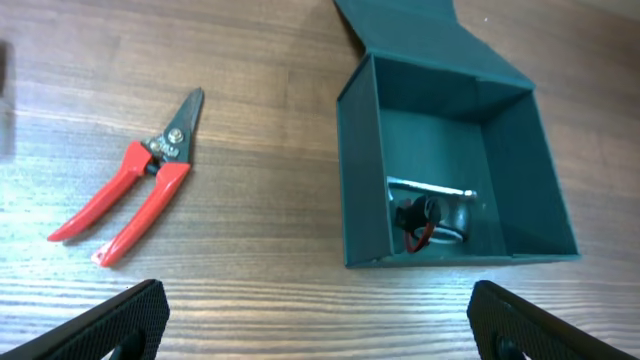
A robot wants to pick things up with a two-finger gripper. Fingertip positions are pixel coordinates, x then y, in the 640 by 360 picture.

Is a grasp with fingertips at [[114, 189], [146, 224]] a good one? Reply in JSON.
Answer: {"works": false, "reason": "too_narrow"}

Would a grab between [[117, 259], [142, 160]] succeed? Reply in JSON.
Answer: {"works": false, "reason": "too_narrow"}

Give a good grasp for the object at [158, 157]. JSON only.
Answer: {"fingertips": [[118, 144], [195, 188]]}

